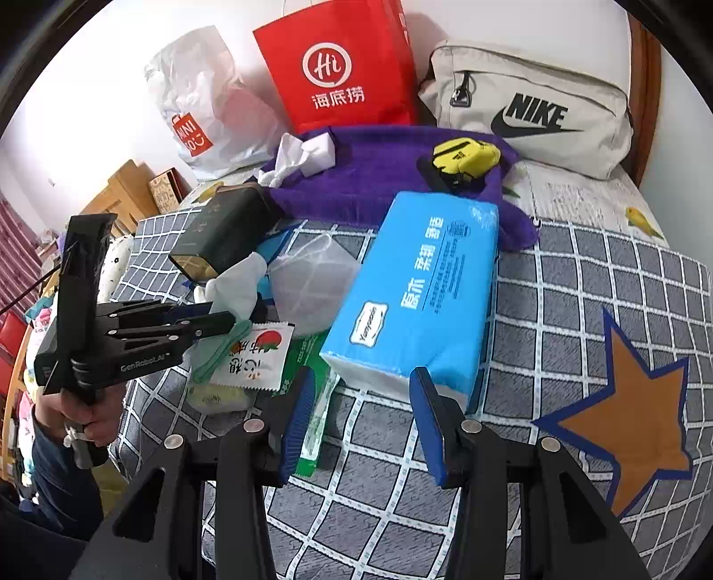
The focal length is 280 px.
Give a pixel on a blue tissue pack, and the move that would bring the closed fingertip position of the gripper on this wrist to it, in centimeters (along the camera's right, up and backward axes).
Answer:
[419,290], offset (3.2, 4.4, -2.8)

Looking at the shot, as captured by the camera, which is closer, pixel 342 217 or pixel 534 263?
pixel 534 263

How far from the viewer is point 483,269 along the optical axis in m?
0.157

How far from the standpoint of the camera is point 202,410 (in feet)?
0.599

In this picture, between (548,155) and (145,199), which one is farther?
(145,199)

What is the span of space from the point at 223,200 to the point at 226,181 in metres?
0.248

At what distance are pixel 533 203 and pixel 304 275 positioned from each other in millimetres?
274

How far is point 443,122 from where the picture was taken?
1.123 feet

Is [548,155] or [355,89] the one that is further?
[355,89]

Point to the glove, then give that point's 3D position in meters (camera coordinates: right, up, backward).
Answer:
(239,281), at (-0.104, 0.018, -0.214)

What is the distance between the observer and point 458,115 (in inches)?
12.30

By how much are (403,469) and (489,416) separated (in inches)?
2.58

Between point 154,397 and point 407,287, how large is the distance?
27.4cm

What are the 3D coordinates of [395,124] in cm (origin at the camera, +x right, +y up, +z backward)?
(5.5, 29.3, -37.8)

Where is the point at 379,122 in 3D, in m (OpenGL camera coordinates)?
(0.028, 0.299, -0.384)

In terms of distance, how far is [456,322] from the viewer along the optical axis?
0.142 metres

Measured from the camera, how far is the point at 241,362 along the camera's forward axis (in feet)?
0.647

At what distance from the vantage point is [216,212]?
27.0 cm

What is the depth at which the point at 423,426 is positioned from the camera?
92 millimetres

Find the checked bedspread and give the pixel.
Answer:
[579, 277]
